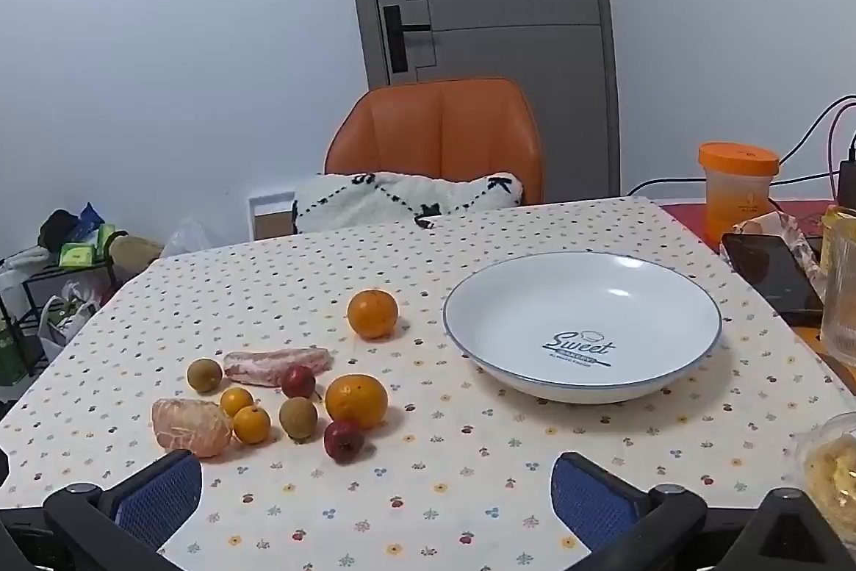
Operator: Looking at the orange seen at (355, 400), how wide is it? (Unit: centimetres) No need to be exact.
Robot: roughly 4 cm
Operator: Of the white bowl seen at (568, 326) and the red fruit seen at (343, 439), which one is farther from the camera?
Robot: The white bowl is deeper.
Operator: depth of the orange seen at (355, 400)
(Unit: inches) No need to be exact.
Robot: 13 in or so.
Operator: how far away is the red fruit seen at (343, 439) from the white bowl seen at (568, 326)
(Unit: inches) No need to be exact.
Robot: Approximately 8 in.
